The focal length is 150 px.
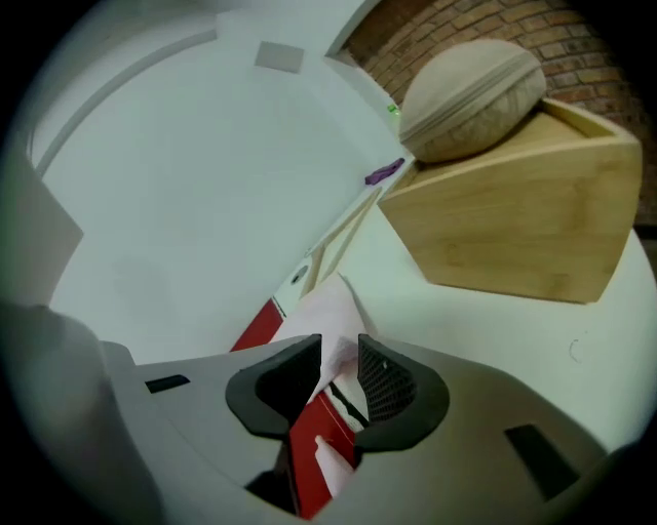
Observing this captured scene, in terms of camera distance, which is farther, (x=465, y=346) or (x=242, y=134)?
(x=242, y=134)

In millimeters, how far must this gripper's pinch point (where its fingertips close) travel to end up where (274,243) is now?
438

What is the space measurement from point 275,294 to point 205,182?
0.429 metres

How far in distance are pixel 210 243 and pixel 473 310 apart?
57.2 centimetres

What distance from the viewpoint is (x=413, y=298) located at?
4.88 inches

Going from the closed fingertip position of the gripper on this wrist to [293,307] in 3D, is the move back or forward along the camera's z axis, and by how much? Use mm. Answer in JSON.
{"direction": "forward", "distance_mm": 189}

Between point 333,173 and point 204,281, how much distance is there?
59.6cm

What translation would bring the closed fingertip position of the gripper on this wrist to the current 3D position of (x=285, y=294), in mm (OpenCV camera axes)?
(-119, 35, 271)

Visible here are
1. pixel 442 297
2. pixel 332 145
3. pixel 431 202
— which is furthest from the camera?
pixel 332 145

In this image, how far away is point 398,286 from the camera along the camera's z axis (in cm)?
14.5

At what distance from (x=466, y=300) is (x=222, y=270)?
0.545 m

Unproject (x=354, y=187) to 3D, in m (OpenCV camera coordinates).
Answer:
(0.081, -0.308, 0.615)

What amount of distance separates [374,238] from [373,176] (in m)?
0.463

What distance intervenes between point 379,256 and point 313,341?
5.75 inches

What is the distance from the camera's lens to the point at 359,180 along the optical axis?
0.624m

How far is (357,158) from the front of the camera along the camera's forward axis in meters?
0.624

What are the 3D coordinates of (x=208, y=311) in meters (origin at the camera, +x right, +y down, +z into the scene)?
(-0.392, 0.159, 0.389)

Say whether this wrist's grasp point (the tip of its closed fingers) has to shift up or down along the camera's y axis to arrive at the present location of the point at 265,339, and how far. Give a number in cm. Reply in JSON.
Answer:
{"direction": "down", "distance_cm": 10.9}

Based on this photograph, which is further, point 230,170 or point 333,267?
point 230,170

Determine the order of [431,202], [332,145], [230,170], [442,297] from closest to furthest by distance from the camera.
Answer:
[431,202] → [442,297] → [230,170] → [332,145]

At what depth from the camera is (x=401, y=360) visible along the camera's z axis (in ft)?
0.222

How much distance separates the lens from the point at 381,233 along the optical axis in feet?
0.819

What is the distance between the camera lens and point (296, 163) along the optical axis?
511 mm

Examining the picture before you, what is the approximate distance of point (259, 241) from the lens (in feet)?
1.521

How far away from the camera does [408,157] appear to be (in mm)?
520

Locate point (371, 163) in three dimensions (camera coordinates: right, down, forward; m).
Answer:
(0.168, -0.455, 0.651)

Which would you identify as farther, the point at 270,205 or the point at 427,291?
the point at 270,205
